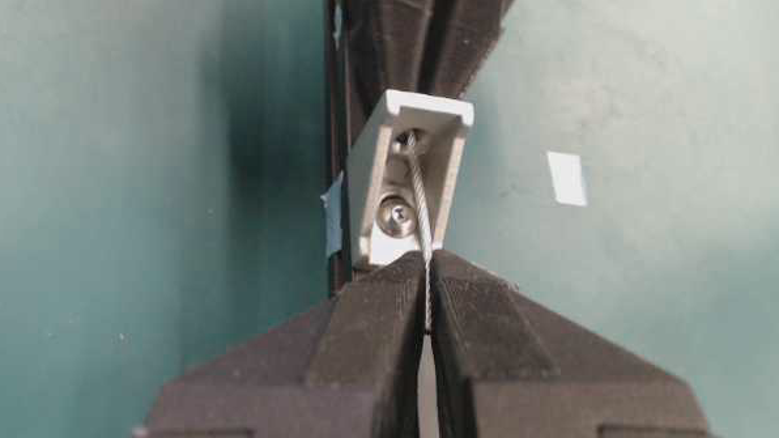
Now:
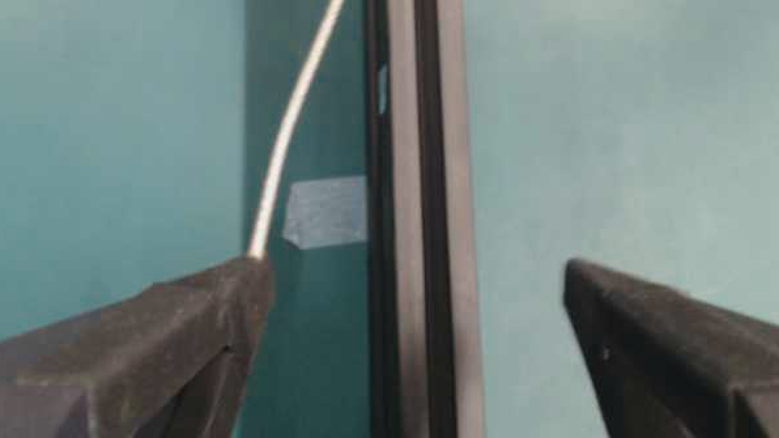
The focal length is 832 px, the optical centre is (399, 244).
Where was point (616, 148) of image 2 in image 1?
out of view
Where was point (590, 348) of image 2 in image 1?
on the gripper
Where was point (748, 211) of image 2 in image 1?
out of view
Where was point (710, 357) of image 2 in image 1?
on the gripper
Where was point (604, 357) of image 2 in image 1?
on the gripper
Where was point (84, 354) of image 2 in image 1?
on the gripper
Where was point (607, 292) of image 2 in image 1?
on the gripper
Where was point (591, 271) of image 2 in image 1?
on the gripper
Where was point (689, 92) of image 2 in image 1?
out of view
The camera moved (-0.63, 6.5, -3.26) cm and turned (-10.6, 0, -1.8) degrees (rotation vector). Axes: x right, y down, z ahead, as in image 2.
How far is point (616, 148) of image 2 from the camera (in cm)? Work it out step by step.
Match in image 1: out of view, so can't triangulate
Estimated depth ≈ 25.1 cm
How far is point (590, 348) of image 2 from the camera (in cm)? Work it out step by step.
Match in image 1: it moves with the camera, so can't triangulate
Estimated depth ≈ 15.4 cm
